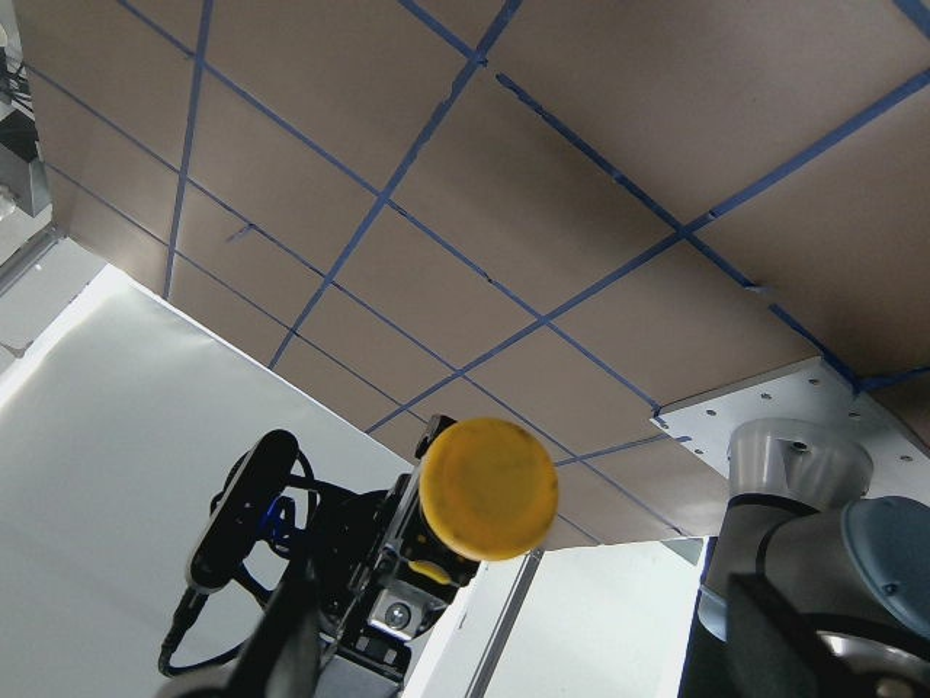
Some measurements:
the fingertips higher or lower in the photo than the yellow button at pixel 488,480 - lower
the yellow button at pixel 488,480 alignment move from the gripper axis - left by 0.7 centimetres, up by 2.5 centimetres
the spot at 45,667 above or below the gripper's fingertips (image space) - below
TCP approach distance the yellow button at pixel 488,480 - 0.7 centimetres
